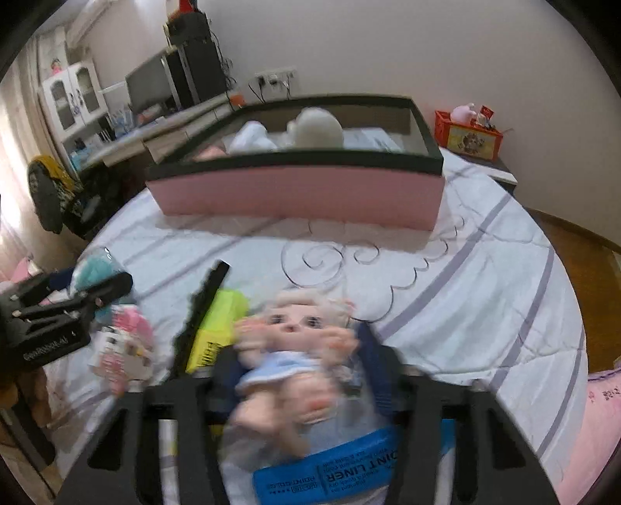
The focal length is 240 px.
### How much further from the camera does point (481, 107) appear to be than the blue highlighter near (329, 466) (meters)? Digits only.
0.701

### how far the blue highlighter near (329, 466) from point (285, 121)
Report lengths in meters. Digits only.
0.404

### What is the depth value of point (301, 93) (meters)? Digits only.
1.048

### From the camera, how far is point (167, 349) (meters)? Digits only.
0.127

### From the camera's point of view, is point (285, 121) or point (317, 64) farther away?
point (317, 64)

